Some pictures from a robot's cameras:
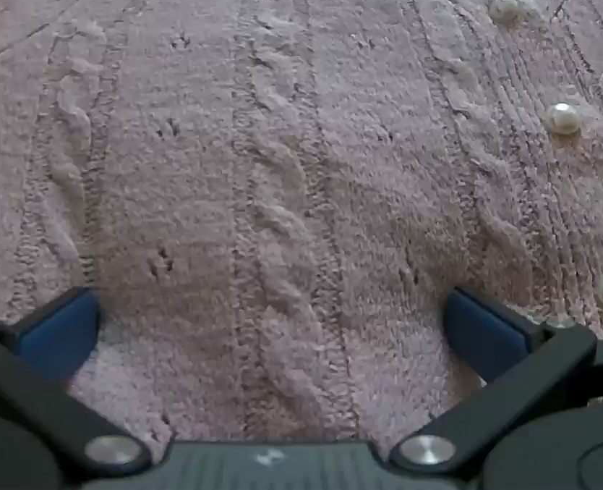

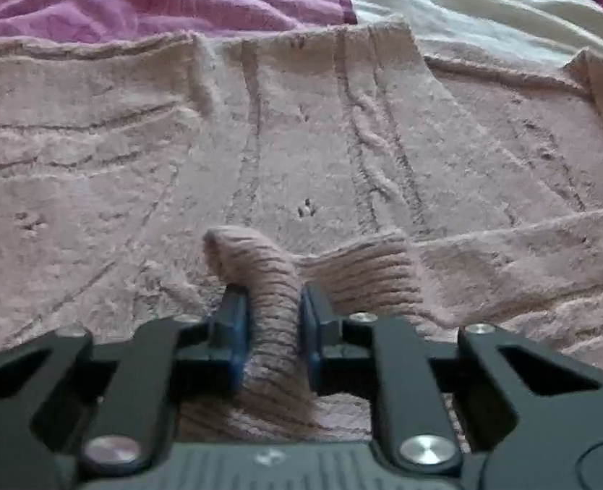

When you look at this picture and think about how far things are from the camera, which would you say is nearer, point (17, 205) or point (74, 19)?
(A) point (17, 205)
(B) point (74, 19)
(A) point (17, 205)
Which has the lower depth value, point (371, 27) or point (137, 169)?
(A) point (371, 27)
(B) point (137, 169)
(B) point (137, 169)
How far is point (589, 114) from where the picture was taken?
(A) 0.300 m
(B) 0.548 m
(A) 0.300 m
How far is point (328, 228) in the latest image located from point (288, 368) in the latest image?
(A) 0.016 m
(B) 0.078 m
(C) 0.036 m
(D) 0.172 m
(B) 0.078 m
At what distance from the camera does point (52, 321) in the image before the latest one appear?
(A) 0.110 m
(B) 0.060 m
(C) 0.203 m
(A) 0.110 m
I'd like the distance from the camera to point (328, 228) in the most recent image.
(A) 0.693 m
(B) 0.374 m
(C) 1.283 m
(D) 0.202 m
(D) 0.202 m
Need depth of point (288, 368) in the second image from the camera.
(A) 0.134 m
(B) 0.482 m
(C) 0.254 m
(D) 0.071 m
(A) 0.134 m
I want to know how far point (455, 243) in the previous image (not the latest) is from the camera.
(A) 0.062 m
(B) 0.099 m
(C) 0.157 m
(C) 0.157 m
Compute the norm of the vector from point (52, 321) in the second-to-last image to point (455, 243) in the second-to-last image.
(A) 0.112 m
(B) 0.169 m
(A) 0.112 m
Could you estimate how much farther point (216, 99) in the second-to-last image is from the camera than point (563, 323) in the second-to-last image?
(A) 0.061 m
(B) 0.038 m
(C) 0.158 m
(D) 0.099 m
(B) 0.038 m
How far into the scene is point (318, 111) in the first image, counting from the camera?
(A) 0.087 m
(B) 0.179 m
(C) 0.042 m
(B) 0.179 m
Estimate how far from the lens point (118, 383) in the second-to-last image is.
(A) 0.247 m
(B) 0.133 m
(B) 0.133 m
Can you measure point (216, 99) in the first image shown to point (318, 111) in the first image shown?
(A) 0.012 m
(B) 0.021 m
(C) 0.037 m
(C) 0.037 m
